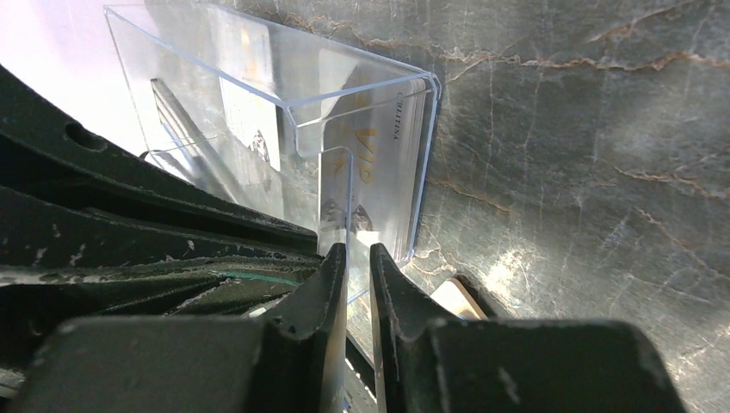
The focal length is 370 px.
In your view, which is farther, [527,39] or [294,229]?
[294,229]

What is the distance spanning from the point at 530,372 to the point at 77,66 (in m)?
0.656

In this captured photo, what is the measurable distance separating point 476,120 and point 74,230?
4.55 inches

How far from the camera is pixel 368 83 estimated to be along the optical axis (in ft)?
0.525

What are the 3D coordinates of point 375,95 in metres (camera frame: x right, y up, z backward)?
(0.005, 0.048, -0.156)

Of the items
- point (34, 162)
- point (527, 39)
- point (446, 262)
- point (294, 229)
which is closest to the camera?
point (34, 162)

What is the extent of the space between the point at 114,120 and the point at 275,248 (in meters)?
0.571

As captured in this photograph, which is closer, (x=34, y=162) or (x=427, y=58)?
(x=34, y=162)

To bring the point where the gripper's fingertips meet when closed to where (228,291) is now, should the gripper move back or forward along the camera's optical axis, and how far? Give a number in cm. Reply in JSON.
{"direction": "back", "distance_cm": 3.1}

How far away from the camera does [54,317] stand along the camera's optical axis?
96 mm

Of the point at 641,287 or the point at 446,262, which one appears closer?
the point at 641,287

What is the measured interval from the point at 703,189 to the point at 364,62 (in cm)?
12.3

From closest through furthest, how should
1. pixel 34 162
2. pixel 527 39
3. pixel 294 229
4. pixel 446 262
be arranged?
pixel 34 162
pixel 527 39
pixel 294 229
pixel 446 262

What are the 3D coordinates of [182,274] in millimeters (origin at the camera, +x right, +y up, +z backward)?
(-51, -19, -104)

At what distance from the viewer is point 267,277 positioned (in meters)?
0.120

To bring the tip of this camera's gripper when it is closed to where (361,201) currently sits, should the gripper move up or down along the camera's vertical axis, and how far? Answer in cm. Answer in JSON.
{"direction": "up", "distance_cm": 2.0}

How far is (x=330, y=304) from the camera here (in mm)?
86

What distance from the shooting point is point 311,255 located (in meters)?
0.131

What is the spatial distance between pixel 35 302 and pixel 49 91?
576 mm

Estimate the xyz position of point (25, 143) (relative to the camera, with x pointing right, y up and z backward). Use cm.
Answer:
(-7.2, 1.4, -7.8)

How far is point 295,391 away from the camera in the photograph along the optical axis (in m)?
0.046

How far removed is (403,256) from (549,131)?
9.5 centimetres

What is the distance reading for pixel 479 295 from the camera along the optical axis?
0.500ft

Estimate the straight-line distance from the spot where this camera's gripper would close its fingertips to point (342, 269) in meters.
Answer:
0.037

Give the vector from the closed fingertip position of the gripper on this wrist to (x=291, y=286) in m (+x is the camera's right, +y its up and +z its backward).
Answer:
(-0.024, -0.011, 0.019)

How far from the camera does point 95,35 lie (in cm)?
49.0

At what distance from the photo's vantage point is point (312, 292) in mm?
93
